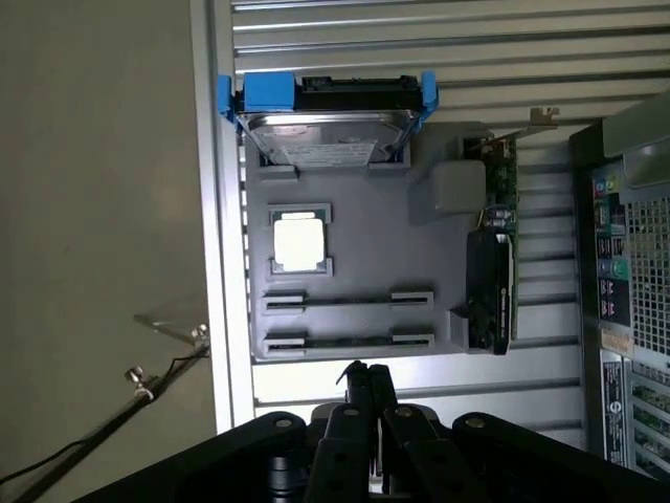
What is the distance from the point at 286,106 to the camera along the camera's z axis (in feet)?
0.703

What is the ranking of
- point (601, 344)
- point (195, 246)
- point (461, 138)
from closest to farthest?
point (461, 138) → point (601, 344) → point (195, 246)

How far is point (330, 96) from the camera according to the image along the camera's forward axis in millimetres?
219

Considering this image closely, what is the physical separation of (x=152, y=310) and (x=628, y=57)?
48.02 inches

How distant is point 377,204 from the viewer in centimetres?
36.5

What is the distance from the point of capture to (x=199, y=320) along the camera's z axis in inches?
47.77

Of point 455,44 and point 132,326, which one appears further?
point 132,326

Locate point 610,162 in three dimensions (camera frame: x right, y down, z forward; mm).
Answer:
(223, -75, 329)

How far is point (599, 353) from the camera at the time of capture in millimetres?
359

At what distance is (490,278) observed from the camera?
1.000 feet

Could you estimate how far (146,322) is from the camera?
121.8cm

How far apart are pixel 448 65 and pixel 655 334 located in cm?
27.4

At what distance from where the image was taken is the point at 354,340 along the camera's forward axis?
365 mm

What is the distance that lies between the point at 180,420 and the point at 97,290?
46.1 centimetres

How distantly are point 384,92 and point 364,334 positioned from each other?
0.215 m

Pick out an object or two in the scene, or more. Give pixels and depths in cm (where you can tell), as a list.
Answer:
- thin cable (65,450)
- grey holder (419,262): 36.5 cm
- hard drive (324,131): 24.0 cm
- processor (298,240): 35.2 cm
- metal bracket (542,117): 24.8 cm
- ram (350,300): 36.5 cm

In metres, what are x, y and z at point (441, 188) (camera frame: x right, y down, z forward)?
(0.060, -0.038, 0.231)

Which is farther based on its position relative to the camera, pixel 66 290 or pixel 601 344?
pixel 66 290
